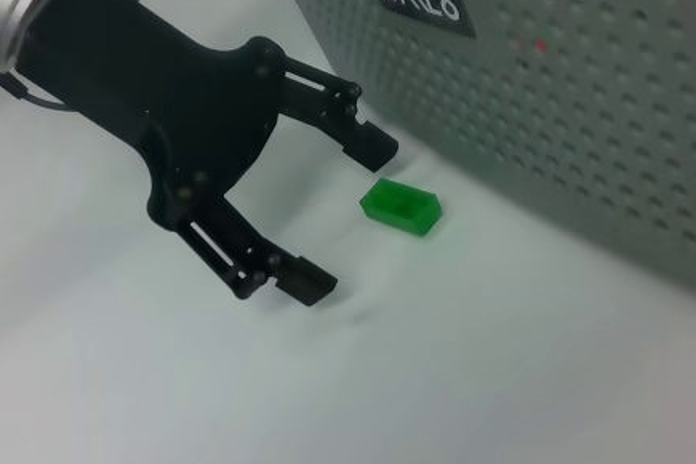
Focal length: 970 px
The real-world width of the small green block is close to 0.02 m.
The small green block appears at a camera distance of 0.39 m.
